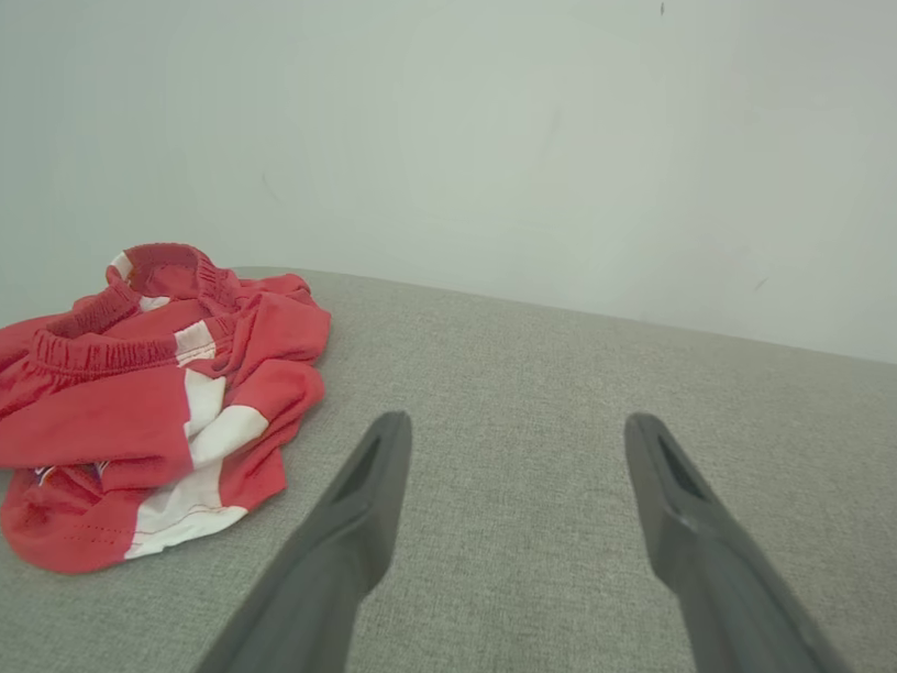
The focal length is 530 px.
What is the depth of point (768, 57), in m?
0.491
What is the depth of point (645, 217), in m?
0.578
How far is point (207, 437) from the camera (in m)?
0.228
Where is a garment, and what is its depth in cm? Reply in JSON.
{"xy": [139, 397], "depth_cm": 24.3}
